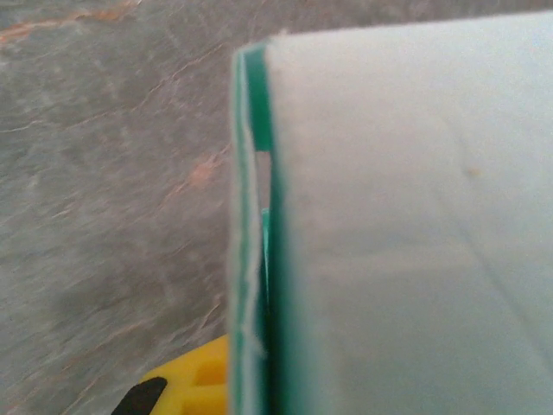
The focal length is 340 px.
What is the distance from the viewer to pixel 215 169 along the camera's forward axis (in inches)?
7.98

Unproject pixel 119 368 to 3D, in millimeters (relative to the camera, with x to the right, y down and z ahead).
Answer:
(-78, 81, 171)

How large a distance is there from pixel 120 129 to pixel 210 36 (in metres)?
0.08

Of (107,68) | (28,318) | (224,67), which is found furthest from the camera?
(224,67)

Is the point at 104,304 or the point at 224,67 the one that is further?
the point at 224,67

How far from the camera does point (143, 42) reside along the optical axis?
192 millimetres

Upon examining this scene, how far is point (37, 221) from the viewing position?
162mm

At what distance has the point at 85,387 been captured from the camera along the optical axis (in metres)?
0.16

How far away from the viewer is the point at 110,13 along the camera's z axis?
186 millimetres

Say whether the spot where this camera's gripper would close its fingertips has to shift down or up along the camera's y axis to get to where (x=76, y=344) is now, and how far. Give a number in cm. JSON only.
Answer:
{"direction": "down", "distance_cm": 3.2}

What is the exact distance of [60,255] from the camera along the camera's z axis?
6.50 inches

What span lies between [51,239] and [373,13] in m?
0.28

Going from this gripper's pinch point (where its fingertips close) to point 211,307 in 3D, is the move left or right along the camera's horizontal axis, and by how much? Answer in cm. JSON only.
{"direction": "left", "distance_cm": 3.6}

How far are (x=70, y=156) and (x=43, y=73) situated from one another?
1.73 inches

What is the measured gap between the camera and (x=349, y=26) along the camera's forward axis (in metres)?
0.26

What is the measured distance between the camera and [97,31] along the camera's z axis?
18.2 centimetres

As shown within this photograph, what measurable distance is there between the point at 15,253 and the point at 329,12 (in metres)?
0.25

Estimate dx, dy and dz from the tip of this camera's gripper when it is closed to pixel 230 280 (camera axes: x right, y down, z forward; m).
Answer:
(-0.026, 0.008, 0.106)

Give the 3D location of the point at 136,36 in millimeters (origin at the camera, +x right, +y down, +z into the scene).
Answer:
(-77, -97, 191)

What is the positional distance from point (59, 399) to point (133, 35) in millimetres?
192

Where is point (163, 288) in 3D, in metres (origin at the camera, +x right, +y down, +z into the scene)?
(-0.059, 0.043, 0.184)

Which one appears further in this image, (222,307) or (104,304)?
(222,307)

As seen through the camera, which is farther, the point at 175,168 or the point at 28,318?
the point at 175,168

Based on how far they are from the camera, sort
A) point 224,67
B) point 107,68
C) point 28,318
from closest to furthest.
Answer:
point 28,318 → point 107,68 → point 224,67

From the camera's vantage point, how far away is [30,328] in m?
0.16

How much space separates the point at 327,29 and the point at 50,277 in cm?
23.8

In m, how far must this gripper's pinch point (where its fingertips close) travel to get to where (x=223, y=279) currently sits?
0.11
